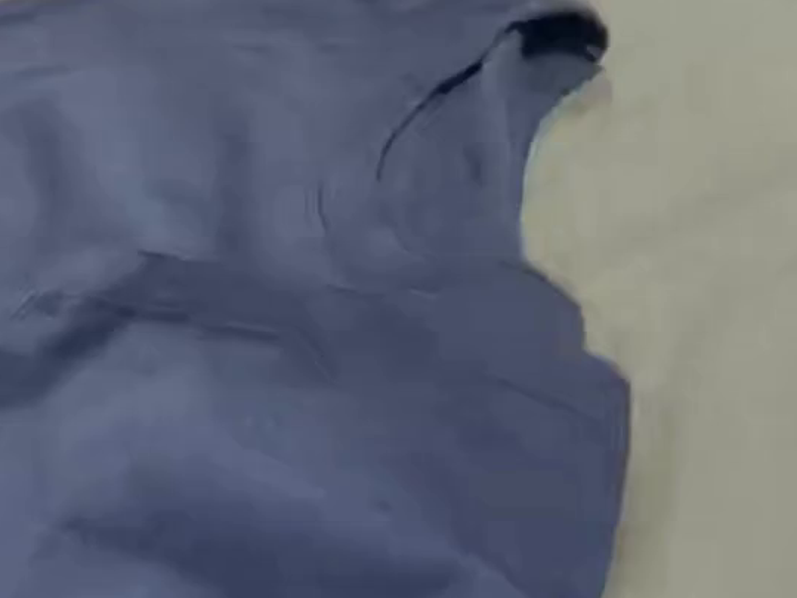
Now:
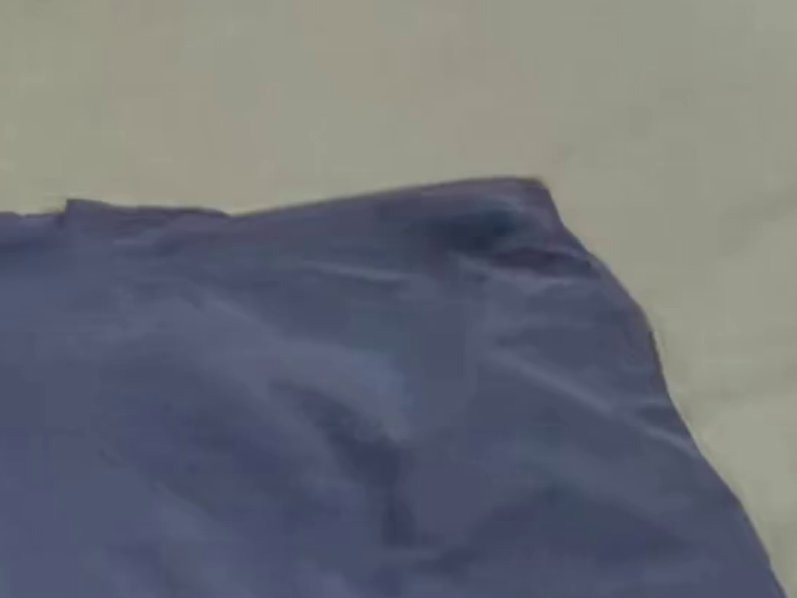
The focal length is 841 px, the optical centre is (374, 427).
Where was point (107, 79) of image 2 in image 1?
out of view
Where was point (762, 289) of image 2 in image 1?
out of view
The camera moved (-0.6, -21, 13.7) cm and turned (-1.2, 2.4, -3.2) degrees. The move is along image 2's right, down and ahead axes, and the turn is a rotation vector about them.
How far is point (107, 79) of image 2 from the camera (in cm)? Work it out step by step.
In image 1: out of view, so can't triangulate
Depth ≈ 42.6 cm
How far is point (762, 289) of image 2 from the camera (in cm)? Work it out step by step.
In image 1: out of view, so can't triangulate
Depth ≈ 27.9 cm
